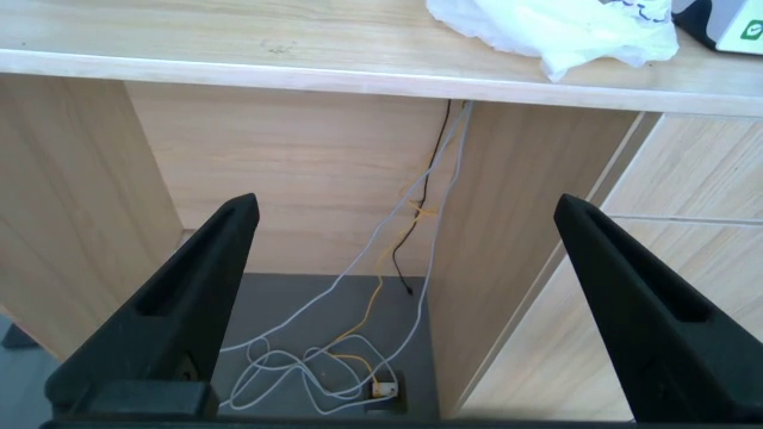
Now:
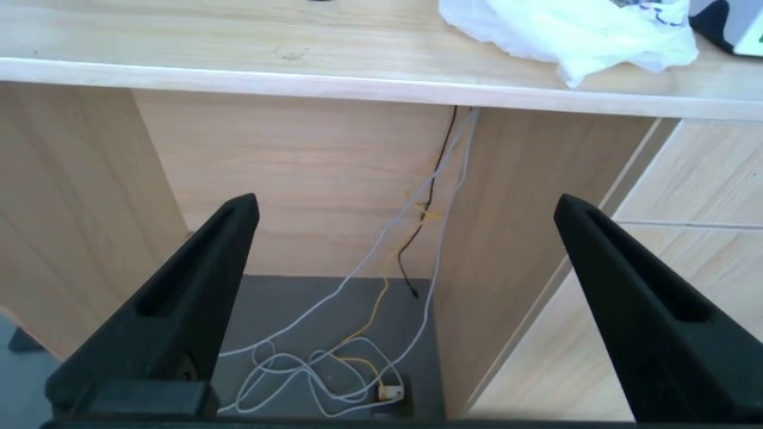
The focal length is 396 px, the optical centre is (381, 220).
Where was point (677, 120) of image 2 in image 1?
[659, 115]
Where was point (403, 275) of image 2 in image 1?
[397, 273]
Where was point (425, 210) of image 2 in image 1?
[419, 207]
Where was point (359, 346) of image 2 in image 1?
[353, 343]
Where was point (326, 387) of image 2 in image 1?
[320, 384]
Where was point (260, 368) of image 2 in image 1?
[254, 365]
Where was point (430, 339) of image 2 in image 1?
[424, 335]
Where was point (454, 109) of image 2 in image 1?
[448, 105]
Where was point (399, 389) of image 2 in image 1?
[393, 386]
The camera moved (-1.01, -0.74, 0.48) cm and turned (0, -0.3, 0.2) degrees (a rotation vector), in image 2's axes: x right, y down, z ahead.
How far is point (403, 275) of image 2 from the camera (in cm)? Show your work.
In image 1: (397, 273)
Lens distortion: small
Corrected for the turn = (397, 273) rotated by (0, 0.3, -0.2) degrees = (399, 273)
Shift in x = 399 − 403 = -4 px, too small to triangulate
Depth by eye ≈ 129.9 cm
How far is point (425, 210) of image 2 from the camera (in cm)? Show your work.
In image 1: (419, 207)
Lens distortion: small
Corrected for the turn = (419, 207) rotated by (0, 0.3, -0.2) degrees = (421, 207)
Shift in x = 421 − 425 = -4 px, too small to triangulate
Depth by eye ≈ 107.7 cm
